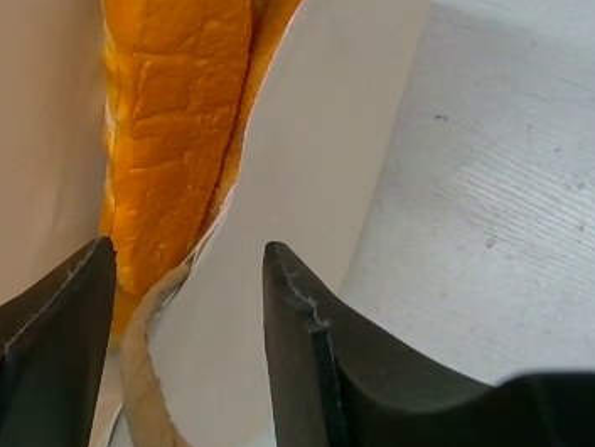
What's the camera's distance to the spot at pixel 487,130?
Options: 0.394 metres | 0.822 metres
0.394 metres

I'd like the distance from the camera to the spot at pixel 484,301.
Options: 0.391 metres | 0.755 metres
0.391 metres

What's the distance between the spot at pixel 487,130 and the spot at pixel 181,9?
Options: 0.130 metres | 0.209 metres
0.209 metres

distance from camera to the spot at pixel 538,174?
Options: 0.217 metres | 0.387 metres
0.387 metres

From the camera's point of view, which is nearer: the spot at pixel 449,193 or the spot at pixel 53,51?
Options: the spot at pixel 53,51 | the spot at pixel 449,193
the spot at pixel 53,51

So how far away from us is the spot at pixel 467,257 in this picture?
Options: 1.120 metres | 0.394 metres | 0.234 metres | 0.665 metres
0.394 metres

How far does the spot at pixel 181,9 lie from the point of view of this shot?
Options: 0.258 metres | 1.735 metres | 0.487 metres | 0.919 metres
0.258 metres

